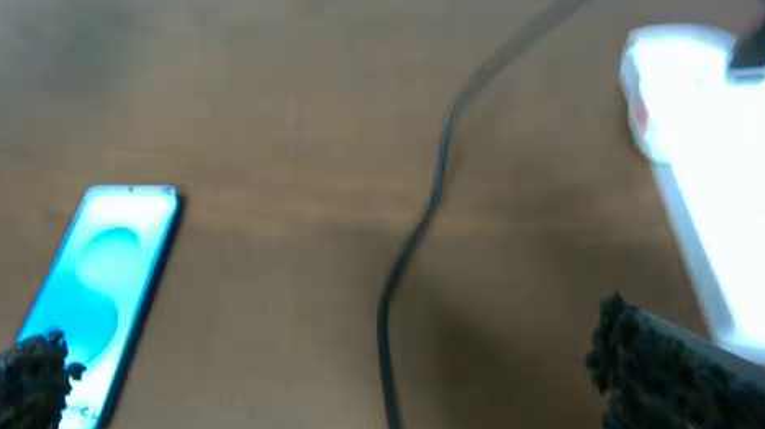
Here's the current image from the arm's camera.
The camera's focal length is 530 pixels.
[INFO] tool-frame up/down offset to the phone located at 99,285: down: 125 mm
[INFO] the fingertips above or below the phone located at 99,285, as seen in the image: below
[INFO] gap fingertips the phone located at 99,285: 262 mm
